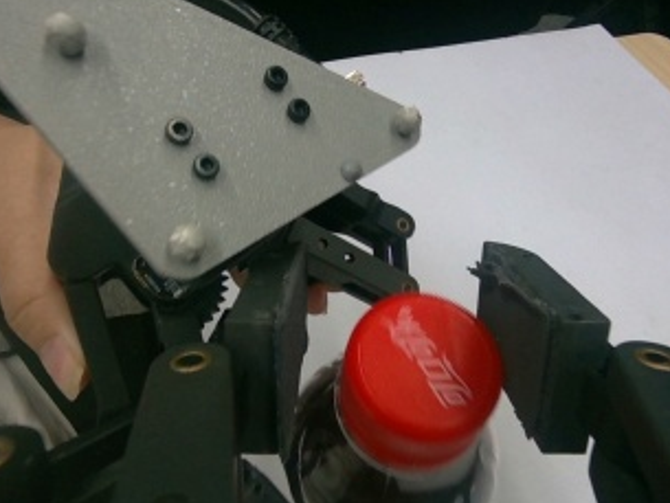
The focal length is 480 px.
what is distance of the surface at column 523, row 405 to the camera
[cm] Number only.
9.6

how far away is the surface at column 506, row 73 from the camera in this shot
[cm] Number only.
47.5

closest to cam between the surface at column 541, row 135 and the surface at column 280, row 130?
surface at column 280, row 130

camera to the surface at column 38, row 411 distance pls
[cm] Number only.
33.8

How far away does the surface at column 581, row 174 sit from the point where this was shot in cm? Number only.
39.3

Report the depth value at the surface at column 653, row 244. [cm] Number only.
35.0

